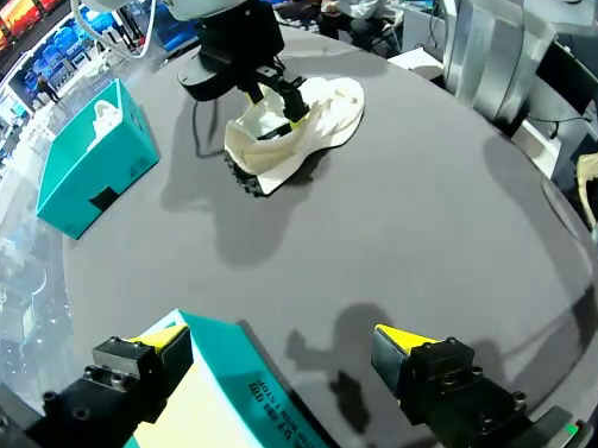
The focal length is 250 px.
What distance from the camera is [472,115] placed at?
0.409 meters

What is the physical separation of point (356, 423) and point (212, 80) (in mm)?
408

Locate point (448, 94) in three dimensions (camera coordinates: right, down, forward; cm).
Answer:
(34.2, -30.2, 44.6)

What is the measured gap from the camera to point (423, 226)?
1.073ft

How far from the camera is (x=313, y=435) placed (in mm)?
213

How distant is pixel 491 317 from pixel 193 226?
475mm

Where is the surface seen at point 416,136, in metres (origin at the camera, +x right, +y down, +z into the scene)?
(0.212, -0.161, 0.401)

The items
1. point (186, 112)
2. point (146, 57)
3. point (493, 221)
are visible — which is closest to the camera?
point (493, 221)

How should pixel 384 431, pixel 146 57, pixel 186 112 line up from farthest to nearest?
1. pixel 146 57
2. pixel 186 112
3. pixel 384 431

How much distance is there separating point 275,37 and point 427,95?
15.74 inches

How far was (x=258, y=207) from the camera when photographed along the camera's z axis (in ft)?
1.257

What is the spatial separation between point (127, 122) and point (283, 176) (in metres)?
0.330

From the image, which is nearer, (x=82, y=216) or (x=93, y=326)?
(x=93, y=326)

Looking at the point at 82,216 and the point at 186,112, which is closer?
the point at 82,216

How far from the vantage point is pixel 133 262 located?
0.379 m

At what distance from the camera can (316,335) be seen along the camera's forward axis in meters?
0.287

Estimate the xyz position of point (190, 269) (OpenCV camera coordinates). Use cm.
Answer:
(-16.5, 6.7, 35.4)

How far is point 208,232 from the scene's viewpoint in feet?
1.238

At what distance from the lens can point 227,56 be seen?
19.7cm

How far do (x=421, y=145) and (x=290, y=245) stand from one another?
0.937ft

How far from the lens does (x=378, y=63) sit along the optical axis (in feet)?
1.723

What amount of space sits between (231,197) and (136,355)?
1.174 ft

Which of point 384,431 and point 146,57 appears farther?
point 146,57
